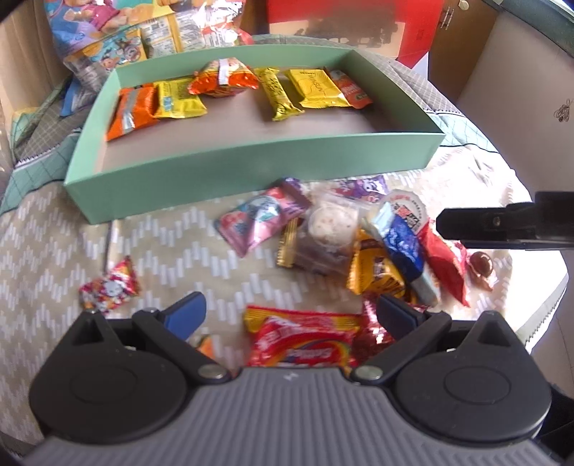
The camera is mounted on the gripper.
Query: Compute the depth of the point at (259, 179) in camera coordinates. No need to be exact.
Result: About 0.23 metres
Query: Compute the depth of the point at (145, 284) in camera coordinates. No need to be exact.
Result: About 0.18 metres
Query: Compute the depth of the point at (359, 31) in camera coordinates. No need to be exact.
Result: About 0.47 metres
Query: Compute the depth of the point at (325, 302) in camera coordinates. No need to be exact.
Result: About 0.19 metres
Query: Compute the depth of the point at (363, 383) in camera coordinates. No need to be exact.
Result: About 0.06 metres
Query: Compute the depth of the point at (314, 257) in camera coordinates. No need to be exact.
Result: About 0.20 metres
